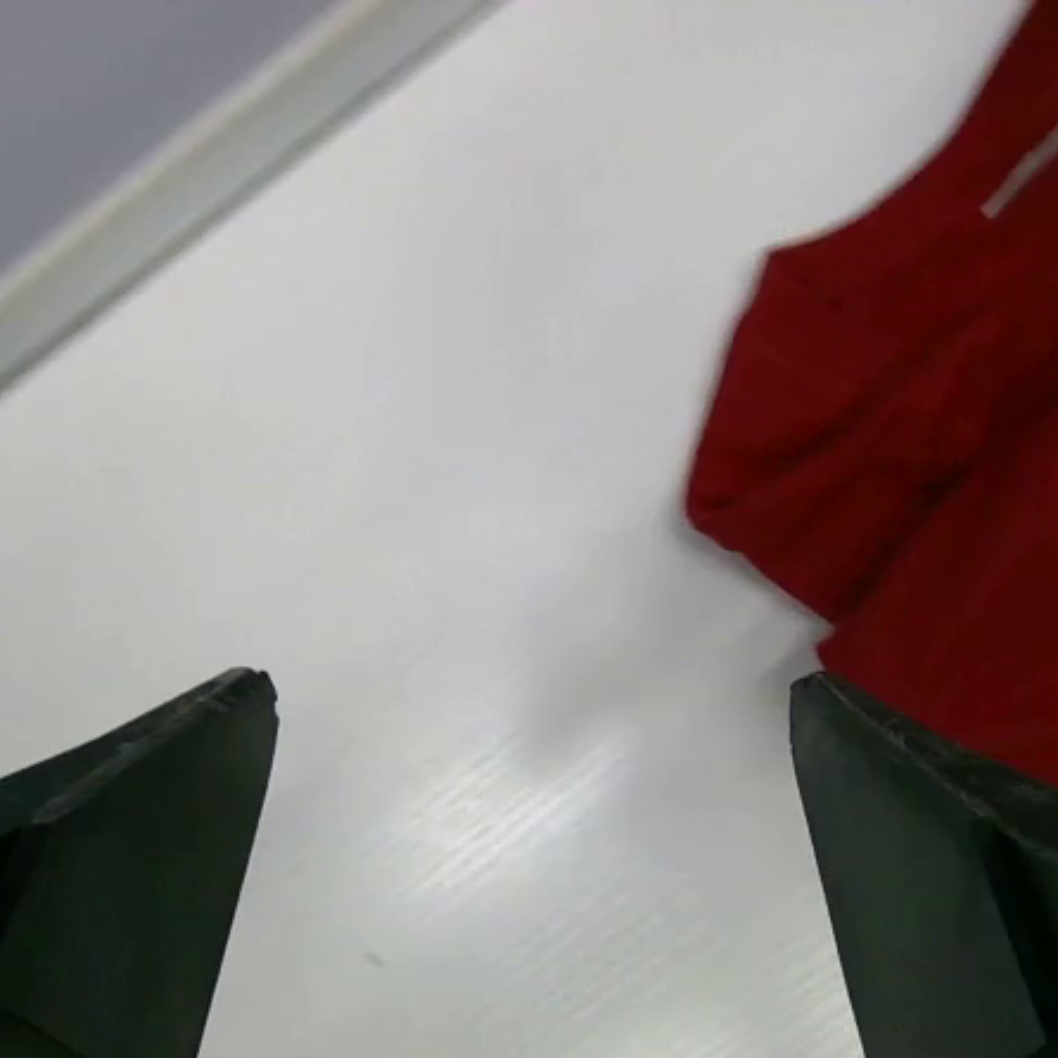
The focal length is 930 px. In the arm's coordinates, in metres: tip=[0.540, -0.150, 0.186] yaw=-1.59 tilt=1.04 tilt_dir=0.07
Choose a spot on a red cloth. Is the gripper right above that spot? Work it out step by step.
Red cloth: at (1014, 440)
Going straight down, the gripper lands at: (628, 698)
Error right in the picture ≈ 0.117 m
Error up in the picture ≈ 0.073 m
Picture right, in the arm's axes = (cos(yaw), sin(yaw)) = (cos(-1.59), sin(-1.59)) = (-0.019, -1.000)
Picture up, in the arm's axes = (-sin(yaw), cos(yaw)) = (1.000, -0.019)
Move = error right × picture right + error up × picture up = 0.117 × (-0.019, -1.000) + 0.073 × (1.000, -0.019) = (0.071, -0.118) m
New position = tip + move = (0.540, -0.150) + (0.071, -0.118) = (0.611, -0.268) m
Distance to move = √(0.071² + (-0.118)²) = 0.138 m
Lined up (within 0.02 m)? 0.138 ≥ 0.02, so no
